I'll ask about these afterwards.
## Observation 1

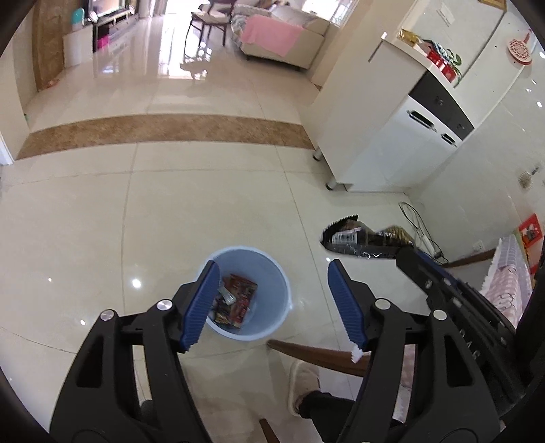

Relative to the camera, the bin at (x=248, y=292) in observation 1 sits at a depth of 0.674 m.
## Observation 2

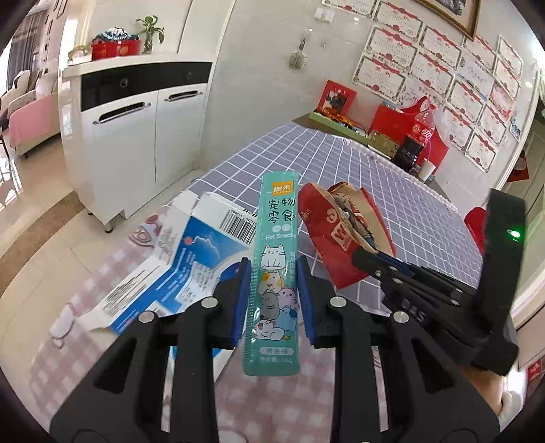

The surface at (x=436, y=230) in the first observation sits 1.298 m from the camera.
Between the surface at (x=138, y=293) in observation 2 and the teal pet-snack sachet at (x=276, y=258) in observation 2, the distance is 0.141 m.
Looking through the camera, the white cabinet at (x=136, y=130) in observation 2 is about 0.813 m away.
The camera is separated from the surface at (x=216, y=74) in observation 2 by 1.139 m.
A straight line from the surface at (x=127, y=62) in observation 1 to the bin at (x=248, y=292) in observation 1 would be 2.266 m long.
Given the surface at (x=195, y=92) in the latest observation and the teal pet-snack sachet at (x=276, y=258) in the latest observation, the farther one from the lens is the surface at (x=195, y=92) in the latest observation.
